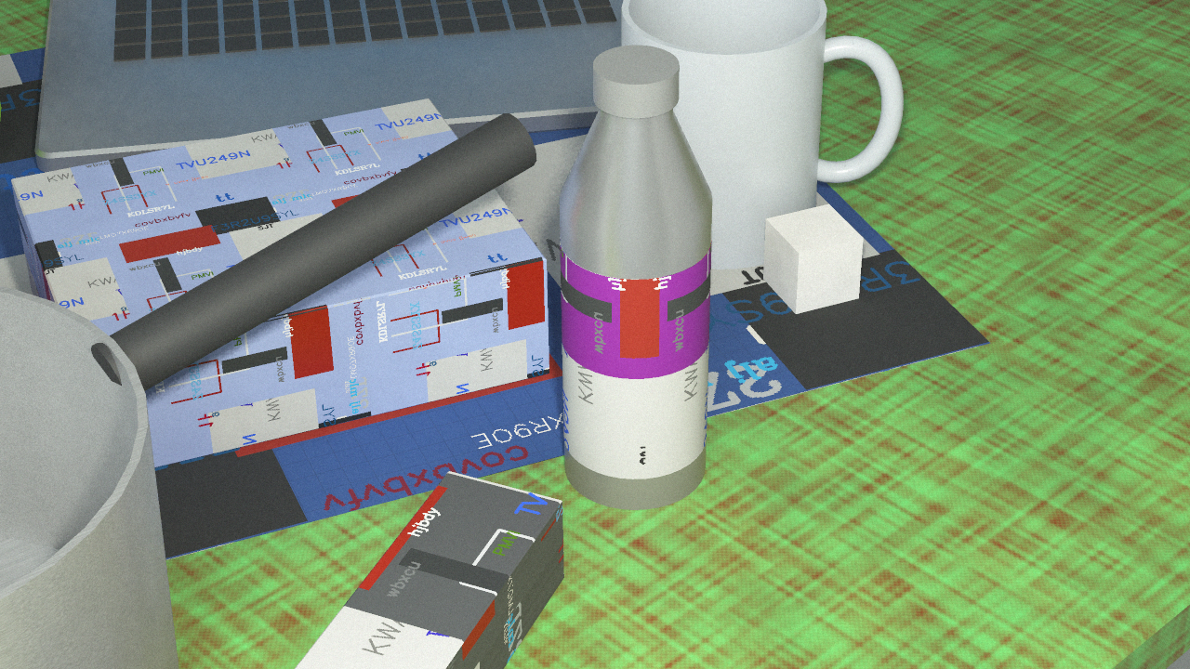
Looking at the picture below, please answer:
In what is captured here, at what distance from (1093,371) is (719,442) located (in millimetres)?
165

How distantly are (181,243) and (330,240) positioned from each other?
153mm

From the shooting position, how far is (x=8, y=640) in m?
0.62

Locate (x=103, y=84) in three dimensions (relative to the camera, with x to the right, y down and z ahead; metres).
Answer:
(-0.249, -0.127, 1.090)

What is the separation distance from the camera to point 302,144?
3.096ft

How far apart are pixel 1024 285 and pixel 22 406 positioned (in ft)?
1.43

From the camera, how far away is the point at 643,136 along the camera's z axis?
0.75 metres

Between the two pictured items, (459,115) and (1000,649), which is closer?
(1000,649)

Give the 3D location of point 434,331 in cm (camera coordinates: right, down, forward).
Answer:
(-6.4, -0.1, 86.2)

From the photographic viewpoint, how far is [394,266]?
86.1 cm

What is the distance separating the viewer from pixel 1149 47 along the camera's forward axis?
44.91 inches

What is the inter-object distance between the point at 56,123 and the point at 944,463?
47.9 cm

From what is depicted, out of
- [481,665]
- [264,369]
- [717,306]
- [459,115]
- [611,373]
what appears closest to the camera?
[481,665]

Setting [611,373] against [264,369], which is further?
[264,369]

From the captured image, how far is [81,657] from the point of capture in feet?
2.12

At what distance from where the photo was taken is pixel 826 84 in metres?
1.11

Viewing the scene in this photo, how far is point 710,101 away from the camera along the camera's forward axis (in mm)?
916
